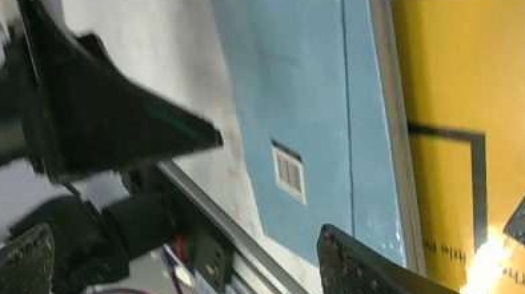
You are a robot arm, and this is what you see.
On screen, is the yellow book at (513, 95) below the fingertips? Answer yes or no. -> No
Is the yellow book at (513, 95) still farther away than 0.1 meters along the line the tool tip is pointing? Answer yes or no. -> No
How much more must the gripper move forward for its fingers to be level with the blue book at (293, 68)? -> Approximately 0.127 meters
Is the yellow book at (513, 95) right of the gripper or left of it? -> Right
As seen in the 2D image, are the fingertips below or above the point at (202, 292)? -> Above
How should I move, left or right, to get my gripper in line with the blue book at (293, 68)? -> Right
